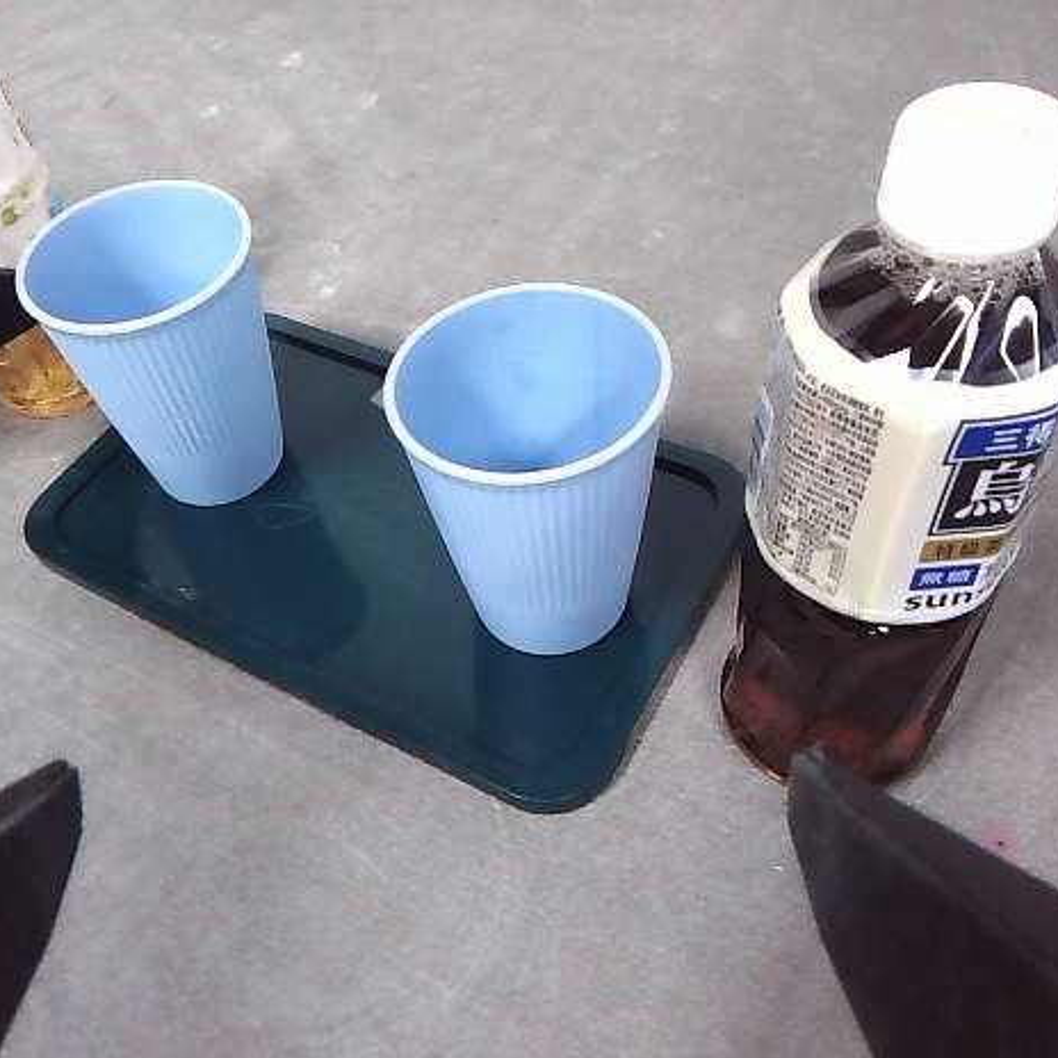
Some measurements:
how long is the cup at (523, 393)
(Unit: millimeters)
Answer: 112 mm
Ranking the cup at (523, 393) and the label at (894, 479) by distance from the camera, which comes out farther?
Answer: the cup
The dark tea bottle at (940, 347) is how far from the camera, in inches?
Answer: 7.6 in
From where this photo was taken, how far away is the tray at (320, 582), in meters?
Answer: 0.390 m
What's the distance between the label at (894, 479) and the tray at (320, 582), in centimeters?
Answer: 22.9 cm
